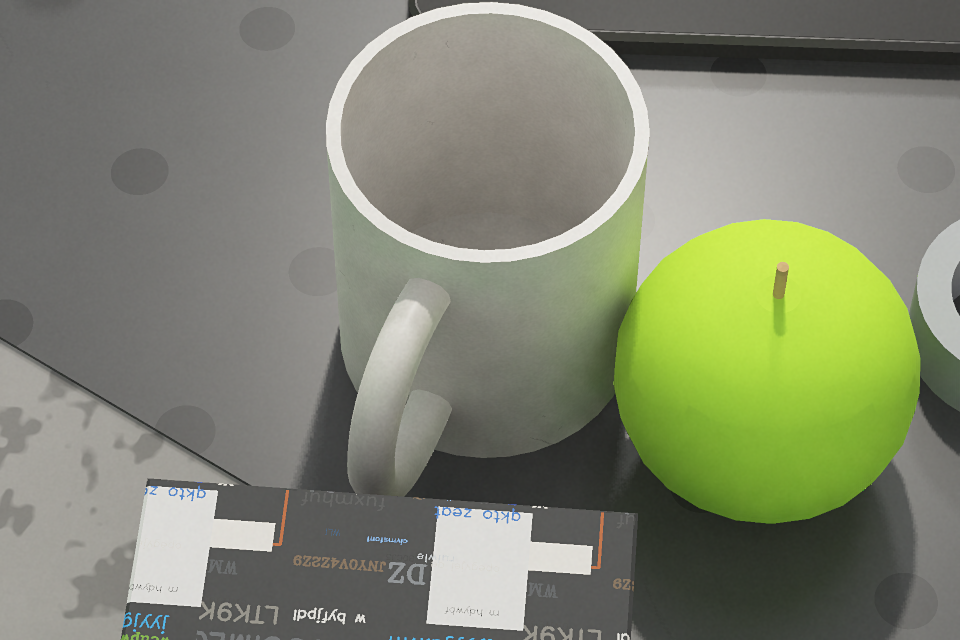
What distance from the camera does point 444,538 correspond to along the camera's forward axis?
0.570m

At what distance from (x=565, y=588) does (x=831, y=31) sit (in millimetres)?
202

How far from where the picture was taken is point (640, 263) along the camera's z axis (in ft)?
2.243

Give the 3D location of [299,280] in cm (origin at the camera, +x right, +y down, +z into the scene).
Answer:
(-4.2, -0.9, 68.1)

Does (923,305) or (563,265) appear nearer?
(563,265)

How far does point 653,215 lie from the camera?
2.267ft

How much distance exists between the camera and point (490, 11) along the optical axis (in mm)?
625

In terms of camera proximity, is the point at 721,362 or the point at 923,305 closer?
the point at 721,362

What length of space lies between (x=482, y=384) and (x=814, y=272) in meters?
0.075

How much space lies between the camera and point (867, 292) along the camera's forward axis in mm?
613

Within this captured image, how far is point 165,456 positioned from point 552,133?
4.45 inches

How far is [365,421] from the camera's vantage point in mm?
590

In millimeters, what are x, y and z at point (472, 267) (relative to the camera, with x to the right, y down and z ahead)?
(-2, -11, 591)

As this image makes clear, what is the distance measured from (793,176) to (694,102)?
3.2cm

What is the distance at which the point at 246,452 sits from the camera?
656 mm

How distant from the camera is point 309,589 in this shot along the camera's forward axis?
1.851 ft

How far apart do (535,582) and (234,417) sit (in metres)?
0.120

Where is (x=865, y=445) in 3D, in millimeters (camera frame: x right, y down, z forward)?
(80, 26, 609)

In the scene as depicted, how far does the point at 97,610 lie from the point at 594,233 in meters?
0.140

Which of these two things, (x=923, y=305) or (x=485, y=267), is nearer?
(x=485, y=267)

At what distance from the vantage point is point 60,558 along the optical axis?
64.2cm
